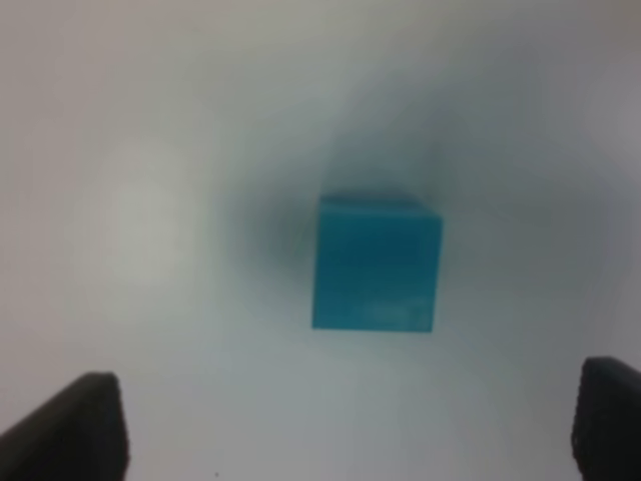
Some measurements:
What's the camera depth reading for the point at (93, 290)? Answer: About 19.8 cm
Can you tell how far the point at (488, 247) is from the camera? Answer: About 20.0 cm
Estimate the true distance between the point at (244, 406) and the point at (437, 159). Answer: About 10.4 cm
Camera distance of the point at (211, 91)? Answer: About 19.0 cm
